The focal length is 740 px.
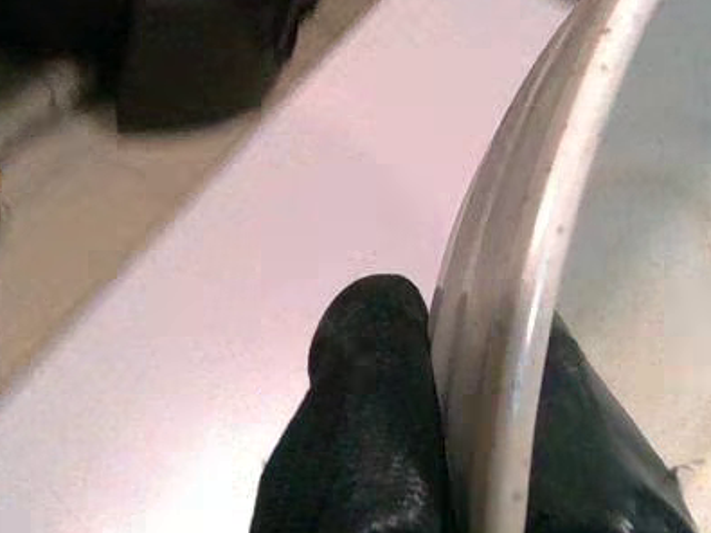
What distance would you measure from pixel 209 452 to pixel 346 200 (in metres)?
0.133

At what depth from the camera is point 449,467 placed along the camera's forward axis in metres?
0.064

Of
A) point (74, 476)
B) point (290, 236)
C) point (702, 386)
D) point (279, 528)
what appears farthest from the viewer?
point (290, 236)

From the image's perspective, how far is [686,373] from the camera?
5.38 inches

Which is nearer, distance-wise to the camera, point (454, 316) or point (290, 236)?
point (454, 316)

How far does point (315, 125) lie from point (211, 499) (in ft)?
0.625

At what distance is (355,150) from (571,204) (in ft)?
0.951

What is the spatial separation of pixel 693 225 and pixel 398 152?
0.232 metres

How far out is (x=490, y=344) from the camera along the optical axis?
0.061 m

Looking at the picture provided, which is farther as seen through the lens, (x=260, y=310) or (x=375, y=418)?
(x=260, y=310)

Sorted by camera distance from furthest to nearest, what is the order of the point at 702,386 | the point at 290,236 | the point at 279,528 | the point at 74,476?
the point at 290,236, the point at 74,476, the point at 702,386, the point at 279,528

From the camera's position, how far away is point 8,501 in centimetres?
19.7

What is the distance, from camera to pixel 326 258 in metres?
0.290

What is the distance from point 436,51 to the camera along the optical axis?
429 mm

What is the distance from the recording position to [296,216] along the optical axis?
11.87 inches

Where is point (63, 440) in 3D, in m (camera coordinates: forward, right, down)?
(0.212, -0.082, 0.049)

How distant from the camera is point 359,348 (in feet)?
0.235

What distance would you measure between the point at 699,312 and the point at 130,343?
0.172 metres

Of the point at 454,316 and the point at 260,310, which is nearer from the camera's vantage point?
the point at 454,316

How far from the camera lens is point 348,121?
35.8cm

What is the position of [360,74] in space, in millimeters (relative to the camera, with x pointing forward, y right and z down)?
(389, 3, -102)

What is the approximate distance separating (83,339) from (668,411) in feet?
0.571

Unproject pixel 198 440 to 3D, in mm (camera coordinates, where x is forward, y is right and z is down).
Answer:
(223, -47, 52)
